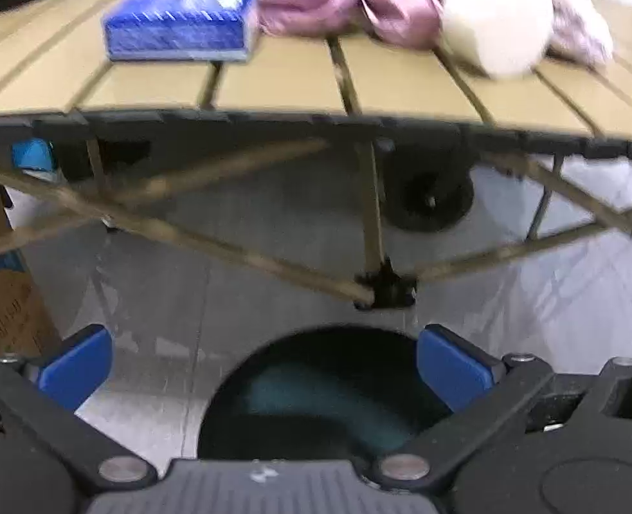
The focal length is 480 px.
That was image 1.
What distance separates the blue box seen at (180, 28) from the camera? 20.1 cm
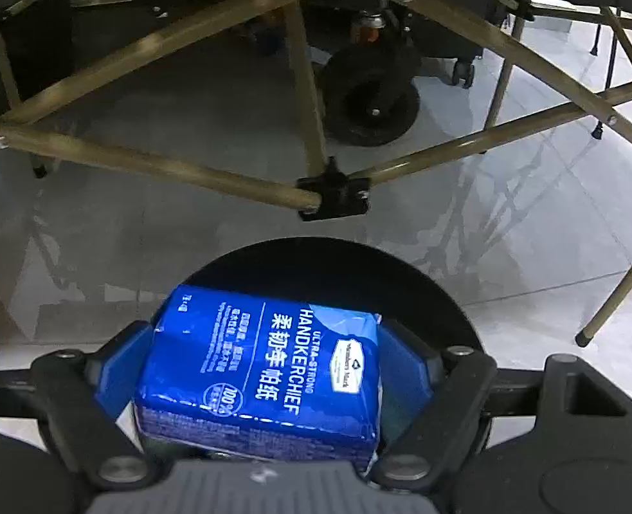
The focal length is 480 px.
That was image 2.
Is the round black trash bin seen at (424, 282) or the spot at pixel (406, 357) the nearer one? the spot at pixel (406, 357)
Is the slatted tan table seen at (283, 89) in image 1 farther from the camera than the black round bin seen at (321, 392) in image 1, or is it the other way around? the black round bin
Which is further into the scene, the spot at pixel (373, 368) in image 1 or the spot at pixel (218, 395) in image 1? the spot at pixel (373, 368) in image 1
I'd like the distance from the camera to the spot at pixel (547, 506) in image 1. 5.0 cm
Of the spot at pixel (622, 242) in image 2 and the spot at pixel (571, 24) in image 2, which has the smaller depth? the spot at pixel (622, 242) in image 2
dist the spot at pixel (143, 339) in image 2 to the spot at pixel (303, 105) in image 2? 24.8 cm
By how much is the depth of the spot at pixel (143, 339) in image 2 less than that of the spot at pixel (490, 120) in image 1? 5.9 cm
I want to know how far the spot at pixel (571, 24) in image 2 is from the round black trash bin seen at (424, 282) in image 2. 163.0 cm
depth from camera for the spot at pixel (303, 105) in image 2 33.2 cm
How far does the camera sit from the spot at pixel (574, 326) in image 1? 73.4 cm
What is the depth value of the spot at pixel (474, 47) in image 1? 20.6 cm
